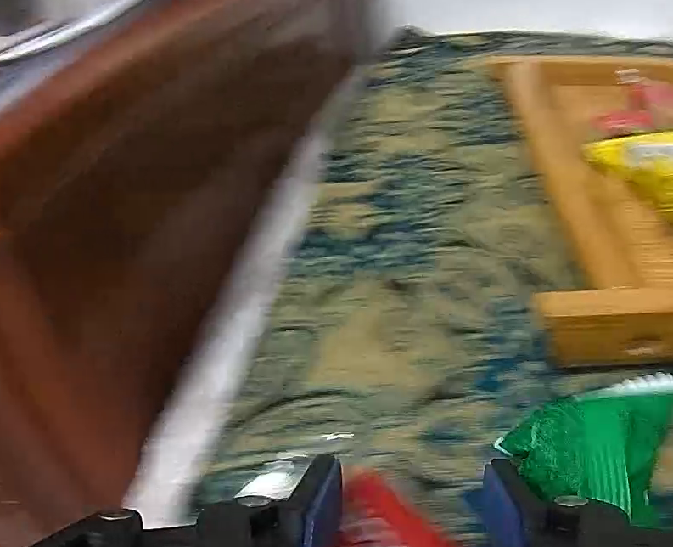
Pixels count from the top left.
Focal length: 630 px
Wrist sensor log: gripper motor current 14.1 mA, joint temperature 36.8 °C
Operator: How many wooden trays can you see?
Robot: There is one wooden tray.
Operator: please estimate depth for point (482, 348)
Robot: about 213 millimeters
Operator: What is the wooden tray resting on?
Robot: A patterned blue and beige cloth
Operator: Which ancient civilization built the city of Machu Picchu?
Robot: The Inca
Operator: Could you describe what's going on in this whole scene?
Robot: A gripper hovers over a patterned cloth with shiny packets lying on it, and a wooden tray holding more packets sits to the right. A dark reddish-brown wooden piece of furniture stands on the left. The picture is blurred, as if the camera were moving.
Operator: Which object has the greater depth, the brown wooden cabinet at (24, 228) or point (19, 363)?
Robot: point (19, 363)
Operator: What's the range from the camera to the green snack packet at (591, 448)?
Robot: about 126 millimeters
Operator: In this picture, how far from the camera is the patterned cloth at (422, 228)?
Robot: about 284 millimeters
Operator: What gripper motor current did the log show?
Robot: The gripper motor current was 14.1 mA.
